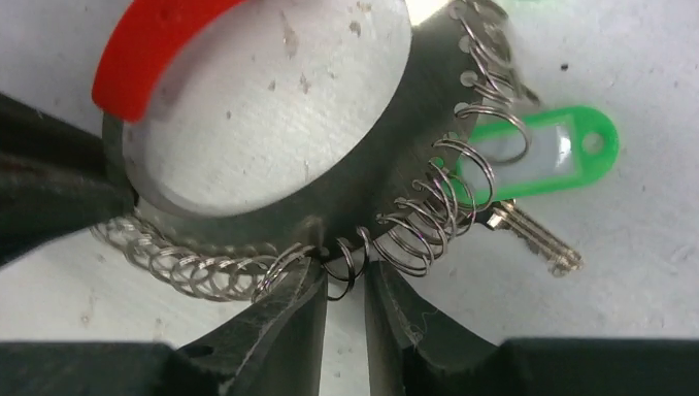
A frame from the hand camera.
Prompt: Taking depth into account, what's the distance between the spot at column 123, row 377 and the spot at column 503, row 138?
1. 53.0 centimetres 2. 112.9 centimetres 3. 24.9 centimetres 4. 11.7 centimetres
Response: 4

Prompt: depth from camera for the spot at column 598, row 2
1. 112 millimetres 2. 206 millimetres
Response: 1

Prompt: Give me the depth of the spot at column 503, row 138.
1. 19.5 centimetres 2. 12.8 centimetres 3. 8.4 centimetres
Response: 2

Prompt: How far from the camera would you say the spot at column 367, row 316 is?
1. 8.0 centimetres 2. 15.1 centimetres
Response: 2

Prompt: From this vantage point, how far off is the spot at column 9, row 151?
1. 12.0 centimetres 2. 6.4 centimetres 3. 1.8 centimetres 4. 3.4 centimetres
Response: 1

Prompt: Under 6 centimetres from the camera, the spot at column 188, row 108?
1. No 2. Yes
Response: 1

